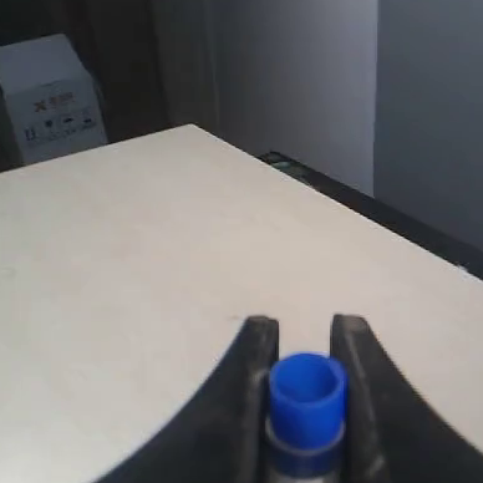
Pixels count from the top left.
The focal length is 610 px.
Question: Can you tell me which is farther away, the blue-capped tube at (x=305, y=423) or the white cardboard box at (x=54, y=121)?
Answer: the white cardboard box

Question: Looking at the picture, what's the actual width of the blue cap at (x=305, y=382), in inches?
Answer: 0.4 inches

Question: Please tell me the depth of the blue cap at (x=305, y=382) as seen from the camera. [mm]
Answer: 99 millimetres

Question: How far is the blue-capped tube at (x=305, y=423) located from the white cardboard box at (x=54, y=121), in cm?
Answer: 151.4 centimetres

